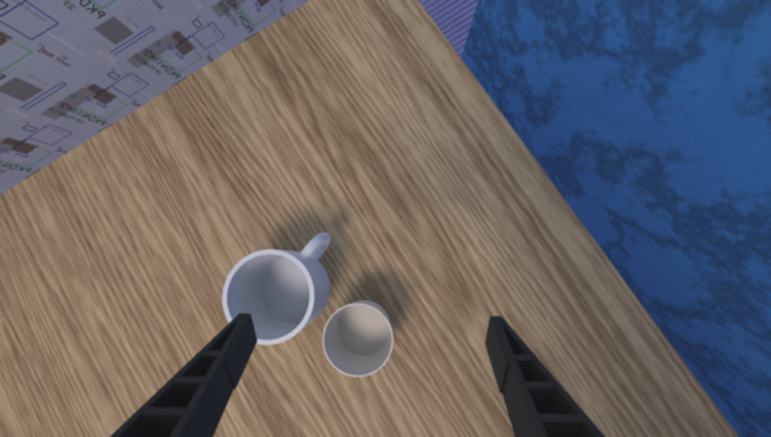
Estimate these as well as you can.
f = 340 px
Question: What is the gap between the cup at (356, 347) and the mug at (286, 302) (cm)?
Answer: 1.4cm

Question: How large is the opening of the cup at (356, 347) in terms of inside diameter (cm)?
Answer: 6.4cm

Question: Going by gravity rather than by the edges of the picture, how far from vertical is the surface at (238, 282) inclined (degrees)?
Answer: 0°

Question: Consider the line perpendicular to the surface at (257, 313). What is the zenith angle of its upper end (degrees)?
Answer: 89°

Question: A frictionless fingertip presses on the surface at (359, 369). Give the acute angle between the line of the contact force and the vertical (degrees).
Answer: 86°

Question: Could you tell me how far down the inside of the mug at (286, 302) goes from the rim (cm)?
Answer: 7.1cm

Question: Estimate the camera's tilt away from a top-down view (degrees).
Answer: 7°

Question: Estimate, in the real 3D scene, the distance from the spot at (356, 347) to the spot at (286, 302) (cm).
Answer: 9.2cm

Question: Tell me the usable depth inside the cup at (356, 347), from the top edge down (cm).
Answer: 4.9cm

